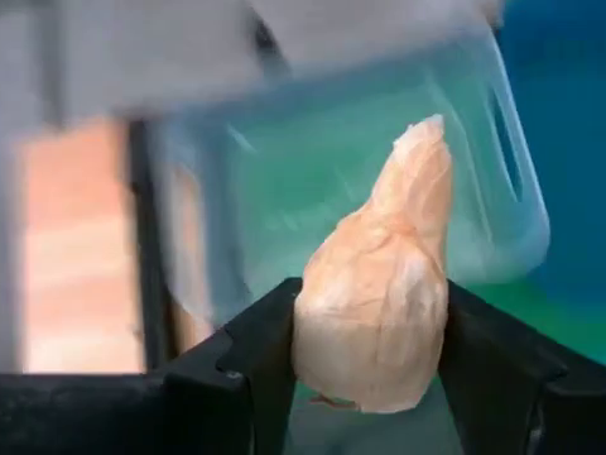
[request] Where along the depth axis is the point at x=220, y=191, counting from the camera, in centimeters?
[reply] 32.2cm
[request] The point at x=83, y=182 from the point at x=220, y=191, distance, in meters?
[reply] 0.126m
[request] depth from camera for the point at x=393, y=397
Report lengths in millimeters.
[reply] 86mm
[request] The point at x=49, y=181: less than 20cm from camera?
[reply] no
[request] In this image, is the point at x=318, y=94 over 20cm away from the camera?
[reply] yes
